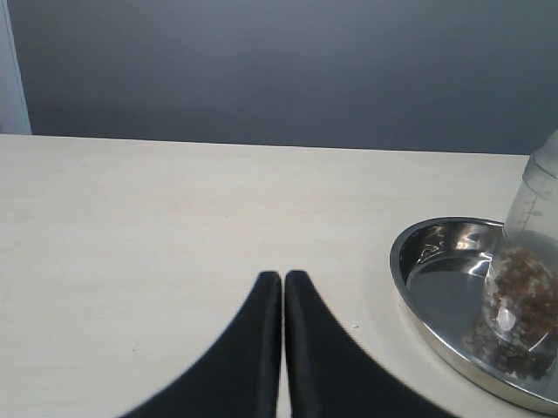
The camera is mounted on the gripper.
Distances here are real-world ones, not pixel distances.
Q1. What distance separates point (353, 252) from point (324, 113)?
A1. about 60.0 centimetres

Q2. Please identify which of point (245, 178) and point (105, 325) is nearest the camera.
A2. point (105, 325)

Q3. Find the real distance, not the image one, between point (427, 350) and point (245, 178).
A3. about 33.4 centimetres

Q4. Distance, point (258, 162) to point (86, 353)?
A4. about 38.9 centimetres

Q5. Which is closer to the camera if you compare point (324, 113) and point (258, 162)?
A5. point (258, 162)

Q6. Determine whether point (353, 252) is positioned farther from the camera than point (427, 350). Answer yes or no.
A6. yes

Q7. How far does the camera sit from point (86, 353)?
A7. about 33.0 centimetres

